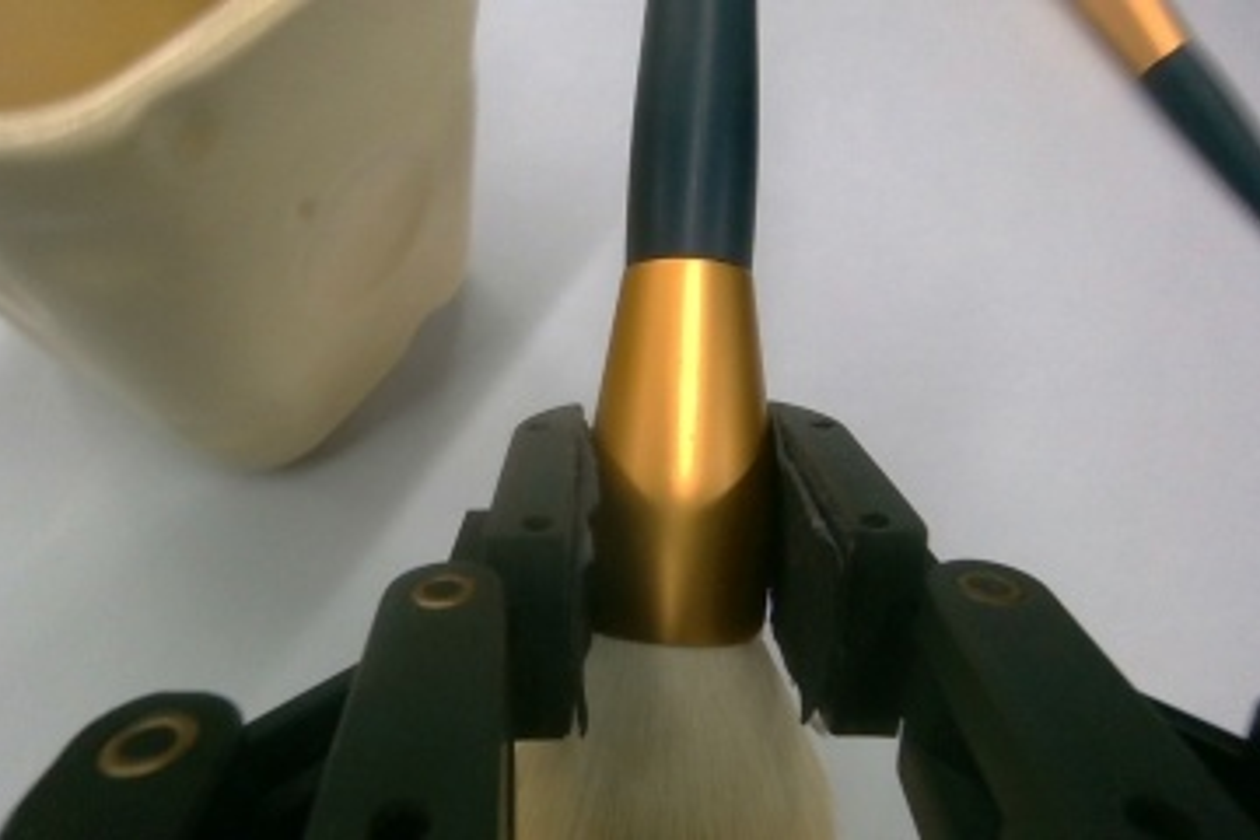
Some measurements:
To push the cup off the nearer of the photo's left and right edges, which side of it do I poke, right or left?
Right.
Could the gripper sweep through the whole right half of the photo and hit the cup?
No.
